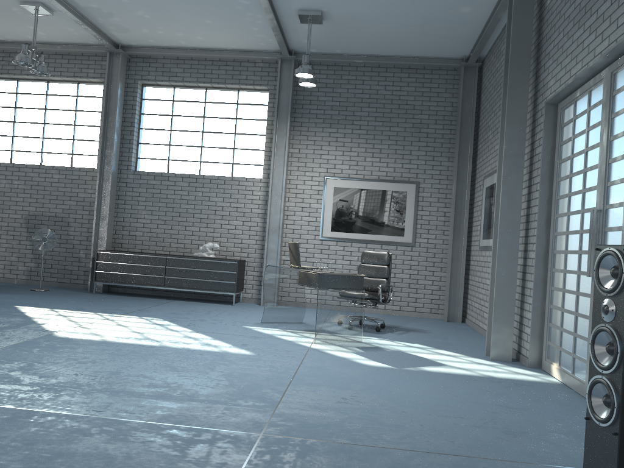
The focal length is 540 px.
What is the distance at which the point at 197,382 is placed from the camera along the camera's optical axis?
365cm

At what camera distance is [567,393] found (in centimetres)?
411

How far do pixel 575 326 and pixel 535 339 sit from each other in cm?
77

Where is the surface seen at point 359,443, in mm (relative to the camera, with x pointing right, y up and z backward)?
(238, -1060, -2728)

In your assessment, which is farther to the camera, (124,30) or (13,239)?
(13,239)

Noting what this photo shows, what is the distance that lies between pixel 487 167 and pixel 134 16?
532cm

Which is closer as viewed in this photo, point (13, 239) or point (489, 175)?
point (489, 175)

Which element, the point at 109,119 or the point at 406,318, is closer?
the point at 406,318

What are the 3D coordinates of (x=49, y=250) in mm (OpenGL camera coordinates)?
(-4384, -279, -9009)

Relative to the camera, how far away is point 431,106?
8.47 metres

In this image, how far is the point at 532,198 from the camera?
5.28 metres

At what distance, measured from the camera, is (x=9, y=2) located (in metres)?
7.39

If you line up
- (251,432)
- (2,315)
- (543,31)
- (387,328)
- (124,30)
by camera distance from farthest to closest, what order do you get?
1. (124,30)
2. (387,328)
3. (2,315)
4. (543,31)
5. (251,432)

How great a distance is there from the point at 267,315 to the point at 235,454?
412cm

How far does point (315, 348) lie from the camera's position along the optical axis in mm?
5217

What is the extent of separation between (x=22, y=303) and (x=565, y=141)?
21.1 feet

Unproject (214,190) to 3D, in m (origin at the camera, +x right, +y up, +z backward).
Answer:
(-1.59, 0.71, -8.77)

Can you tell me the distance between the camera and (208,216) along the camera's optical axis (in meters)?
8.77

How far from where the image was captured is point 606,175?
12.8 ft

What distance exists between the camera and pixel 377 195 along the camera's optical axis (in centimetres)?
849

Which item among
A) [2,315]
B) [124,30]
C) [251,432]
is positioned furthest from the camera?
[124,30]

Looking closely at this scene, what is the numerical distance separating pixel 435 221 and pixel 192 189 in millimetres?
3927

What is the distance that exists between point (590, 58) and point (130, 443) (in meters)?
4.05
